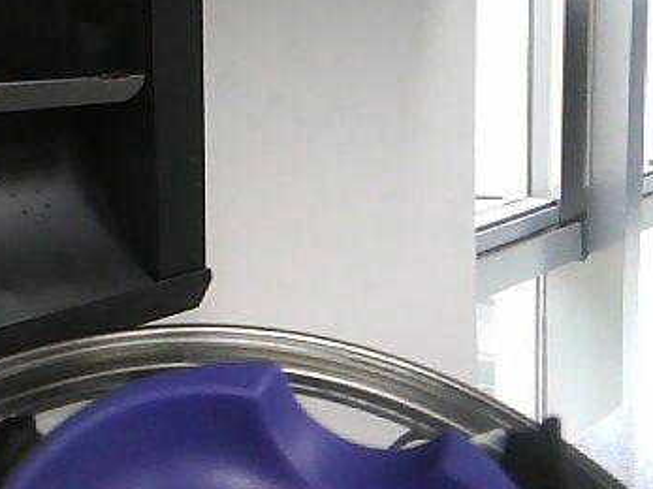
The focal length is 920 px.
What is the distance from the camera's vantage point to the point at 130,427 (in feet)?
0.303

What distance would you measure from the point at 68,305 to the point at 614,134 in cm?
142.4

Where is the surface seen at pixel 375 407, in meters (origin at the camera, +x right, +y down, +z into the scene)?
(0.010, 0.033, 0.188)

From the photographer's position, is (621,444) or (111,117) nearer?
(111,117)

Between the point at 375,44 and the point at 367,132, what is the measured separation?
6.4 centimetres

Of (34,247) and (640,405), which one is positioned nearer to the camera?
(34,247)

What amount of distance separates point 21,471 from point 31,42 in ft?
1.221

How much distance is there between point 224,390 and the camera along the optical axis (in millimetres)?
95

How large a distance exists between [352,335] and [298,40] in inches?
9.05

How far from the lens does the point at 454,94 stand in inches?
29.83

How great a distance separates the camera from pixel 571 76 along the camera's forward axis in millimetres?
1690

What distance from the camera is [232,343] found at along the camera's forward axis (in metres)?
0.184

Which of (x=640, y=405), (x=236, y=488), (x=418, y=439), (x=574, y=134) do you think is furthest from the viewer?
(x=574, y=134)

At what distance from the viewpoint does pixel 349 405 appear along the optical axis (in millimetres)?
189

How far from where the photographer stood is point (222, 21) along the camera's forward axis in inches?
22.04

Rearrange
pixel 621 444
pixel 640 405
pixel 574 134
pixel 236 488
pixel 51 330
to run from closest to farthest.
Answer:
1. pixel 236 488
2. pixel 51 330
3. pixel 621 444
4. pixel 640 405
5. pixel 574 134

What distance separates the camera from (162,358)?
178 millimetres

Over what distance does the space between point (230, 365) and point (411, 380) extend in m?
0.094

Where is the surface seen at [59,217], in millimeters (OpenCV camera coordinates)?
(-131, -13, 448)

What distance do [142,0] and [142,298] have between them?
14.4cm

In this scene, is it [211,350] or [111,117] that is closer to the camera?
[211,350]

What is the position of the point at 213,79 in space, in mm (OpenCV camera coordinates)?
(-69, -101, 561)

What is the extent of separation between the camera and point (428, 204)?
756 millimetres
